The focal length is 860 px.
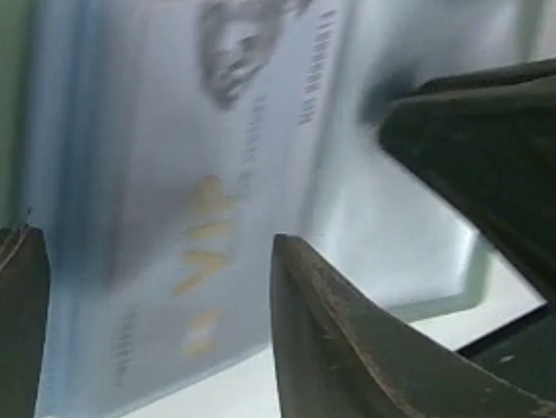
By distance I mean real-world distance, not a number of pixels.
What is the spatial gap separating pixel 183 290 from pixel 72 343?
2.5cm

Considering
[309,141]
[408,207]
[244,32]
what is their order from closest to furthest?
[244,32]
[309,141]
[408,207]

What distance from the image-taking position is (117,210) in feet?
0.525

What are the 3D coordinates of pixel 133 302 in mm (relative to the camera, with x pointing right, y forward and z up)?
(-30, 172, -19)

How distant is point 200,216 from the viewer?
6.88 inches

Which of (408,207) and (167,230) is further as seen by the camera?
(408,207)

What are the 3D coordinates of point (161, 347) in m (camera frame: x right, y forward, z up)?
(-0.025, 0.184, -0.029)

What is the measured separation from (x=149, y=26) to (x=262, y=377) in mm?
121

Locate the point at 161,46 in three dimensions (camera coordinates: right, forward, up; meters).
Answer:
(-0.021, 0.151, 0.029)

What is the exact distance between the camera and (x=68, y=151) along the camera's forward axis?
158 mm

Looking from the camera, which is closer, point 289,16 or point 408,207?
point 289,16

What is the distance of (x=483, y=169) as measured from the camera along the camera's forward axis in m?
0.190

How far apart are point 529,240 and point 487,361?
126 millimetres

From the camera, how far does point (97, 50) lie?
0.487 feet

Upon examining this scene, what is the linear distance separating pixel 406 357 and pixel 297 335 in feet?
0.071

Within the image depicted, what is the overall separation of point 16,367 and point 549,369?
0.825 ft

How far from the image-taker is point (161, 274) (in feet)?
0.572

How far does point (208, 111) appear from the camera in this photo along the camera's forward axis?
0.538 feet

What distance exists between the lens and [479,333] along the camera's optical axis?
0.295 m

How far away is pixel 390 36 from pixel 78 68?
0.086 m

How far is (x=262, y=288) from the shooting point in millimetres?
198

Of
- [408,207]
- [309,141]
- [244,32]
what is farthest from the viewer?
[408,207]
